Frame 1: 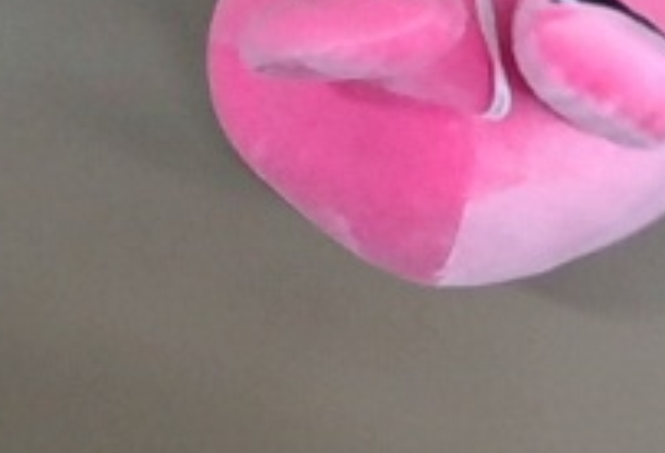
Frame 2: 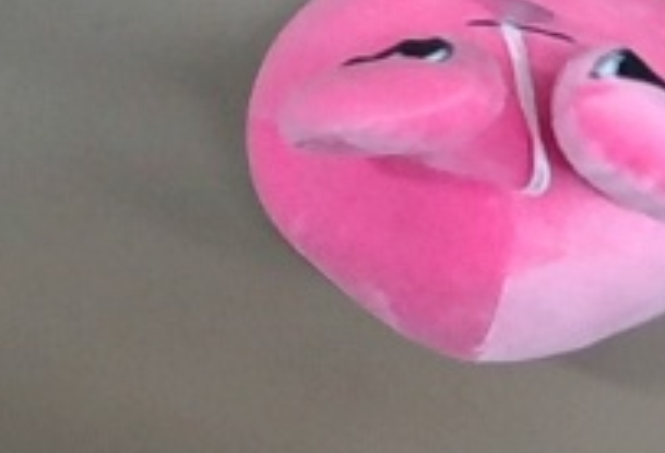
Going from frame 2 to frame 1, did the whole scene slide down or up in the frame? up
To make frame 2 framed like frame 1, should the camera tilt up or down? down
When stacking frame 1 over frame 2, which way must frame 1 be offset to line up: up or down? down
